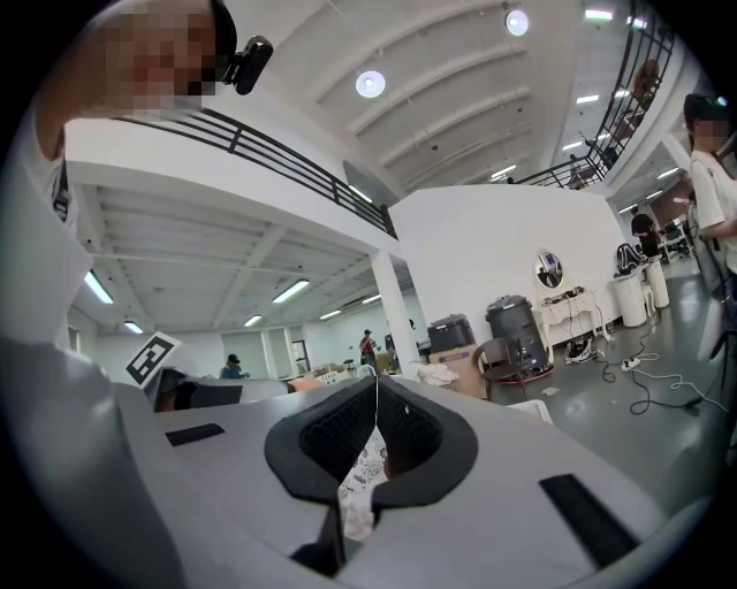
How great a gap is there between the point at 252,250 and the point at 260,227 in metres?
0.422

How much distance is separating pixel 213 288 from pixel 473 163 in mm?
8130

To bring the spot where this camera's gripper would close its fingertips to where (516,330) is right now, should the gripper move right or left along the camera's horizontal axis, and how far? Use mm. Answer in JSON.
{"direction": "right", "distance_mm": 1562}

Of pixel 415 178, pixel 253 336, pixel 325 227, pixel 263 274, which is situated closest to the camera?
pixel 325 227

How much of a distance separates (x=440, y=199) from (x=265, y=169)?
106.75 inches

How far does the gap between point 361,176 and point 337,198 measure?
2.756 m

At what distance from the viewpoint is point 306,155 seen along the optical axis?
2092mm

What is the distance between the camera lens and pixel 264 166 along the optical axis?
1.274 m

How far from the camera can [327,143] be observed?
2.648 m

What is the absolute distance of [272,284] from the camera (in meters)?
2.898

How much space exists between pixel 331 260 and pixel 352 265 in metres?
0.505

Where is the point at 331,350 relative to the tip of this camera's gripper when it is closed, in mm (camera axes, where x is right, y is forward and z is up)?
(-1398, 5283, -1790)

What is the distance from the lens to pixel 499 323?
68.22 inches

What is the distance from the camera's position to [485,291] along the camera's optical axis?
2378 millimetres

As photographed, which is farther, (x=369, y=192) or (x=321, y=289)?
(x=369, y=192)

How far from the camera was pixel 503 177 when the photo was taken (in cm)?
507.6

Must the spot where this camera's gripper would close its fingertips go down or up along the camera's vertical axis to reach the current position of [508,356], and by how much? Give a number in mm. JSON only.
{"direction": "down", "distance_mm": 604}

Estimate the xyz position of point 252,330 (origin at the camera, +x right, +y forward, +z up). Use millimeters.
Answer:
(-3728, 4648, -1148)

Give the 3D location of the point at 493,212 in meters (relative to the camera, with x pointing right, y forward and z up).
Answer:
(1.875, 2.301, 1.284)

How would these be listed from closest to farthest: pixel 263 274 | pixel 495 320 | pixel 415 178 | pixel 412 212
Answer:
pixel 495 320 < pixel 263 274 < pixel 412 212 < pixel 415 178

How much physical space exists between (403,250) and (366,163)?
2331mm

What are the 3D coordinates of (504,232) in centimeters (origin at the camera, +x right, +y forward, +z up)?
(198.0, 221.7, 92.0)

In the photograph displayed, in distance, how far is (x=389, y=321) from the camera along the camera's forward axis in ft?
7.437

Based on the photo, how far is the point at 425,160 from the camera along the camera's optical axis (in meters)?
4.700

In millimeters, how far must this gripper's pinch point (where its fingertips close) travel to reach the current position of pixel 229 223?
2033

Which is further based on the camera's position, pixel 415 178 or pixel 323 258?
pixel 415 178

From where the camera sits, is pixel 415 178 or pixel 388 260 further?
pixel 415 178
